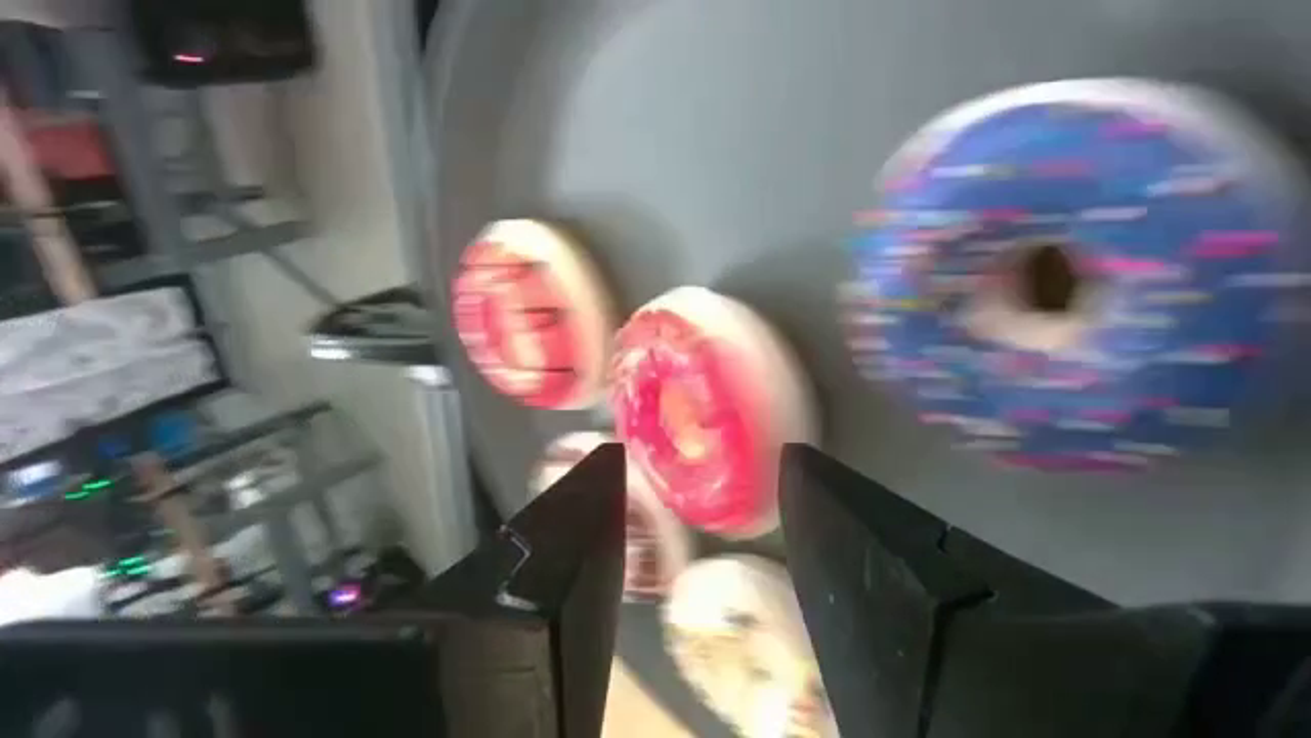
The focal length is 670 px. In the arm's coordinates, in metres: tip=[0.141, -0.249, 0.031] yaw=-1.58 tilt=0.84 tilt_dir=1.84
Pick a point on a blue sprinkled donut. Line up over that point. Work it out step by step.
Blue sprinkled donut: pixel (1045, 277)
Spot straight below the gripper: (755, 451)
Offset right in the picture ≈ 0.031 m
Offset up in the picture ≈ 0.039 m
Picture right, in the arm's axes = (cos(yaw), sin(yaw)) = (cos(-1.58), sin(-1.58)) = (-0.009, -1.000)
Picture up, in the arm's axes = (-sin(yaw), cos(yaw)) = (1.000, -0.009)
Move = offset right · picture right + offset up · picture up = 0.031 · (-0.009, -1.000) + 0.039 · (1.000, -0.009) = (0.039, -0.031) m
Target = tip + move = (0.141, -0.249) + (0.039, -0.031) = (0.180, -0.280) m
Distance to move = √(0.039² + (-0.031)²) = 0.050 m
Lined up before the move (within 0.02 m)? 0.050 ≥ 0.02, so no
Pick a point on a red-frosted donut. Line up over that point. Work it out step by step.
Red-frosted donut: pixel (697, 435)
Spot straight below the gripper: (755, 451)
Offset right in the picture ≈ -0.012 m
Offset up in the picture ≈ -0.002 m
Picture right, in the arm's axes = (cos(yaw), sin(yaw)) = (cos(-1.58), sin(-1.58)) = (-0.009, -1.000)
Picture up, in the arm's axes = (-sin(yaw), cos(yaw)) = (1.000, -0.009)
Move = offset right · picture right + offset up · picture up = -0.012 · (-0.009, -1.000) + (-0.002) · (1.000, -0.009) = (-0.002, 0.012) m
Target = tip + move = (0.141, -0.249) + (-0.002, 0.012) = (0.139, -0.237) m
Distance to move = √((-0.002)² + 0.012²) = 0.012 m
Lined up before the move (within 0.02 m)? 0.012 < 0.02, so yes
